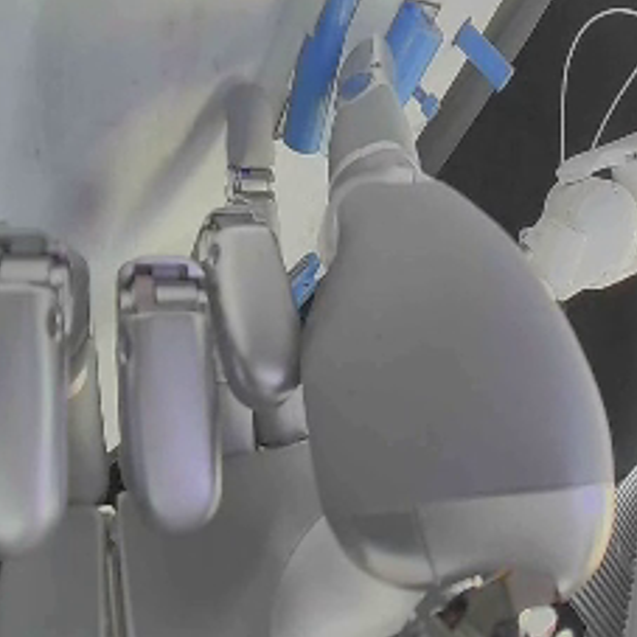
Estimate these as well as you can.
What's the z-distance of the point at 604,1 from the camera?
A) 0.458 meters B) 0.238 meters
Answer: A) 0.458 meters
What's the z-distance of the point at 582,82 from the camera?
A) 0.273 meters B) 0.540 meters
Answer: B) 0.540 meters
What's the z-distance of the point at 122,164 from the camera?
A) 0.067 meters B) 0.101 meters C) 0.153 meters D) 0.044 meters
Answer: B) 0.101 meters
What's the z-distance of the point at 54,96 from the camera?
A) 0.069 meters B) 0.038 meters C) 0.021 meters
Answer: A) 0.069 meters
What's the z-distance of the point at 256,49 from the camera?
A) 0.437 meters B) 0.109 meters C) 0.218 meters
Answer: B) 0.109 meters
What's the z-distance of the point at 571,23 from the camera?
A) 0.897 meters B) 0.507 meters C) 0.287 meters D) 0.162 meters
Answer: B) 0.507 meters
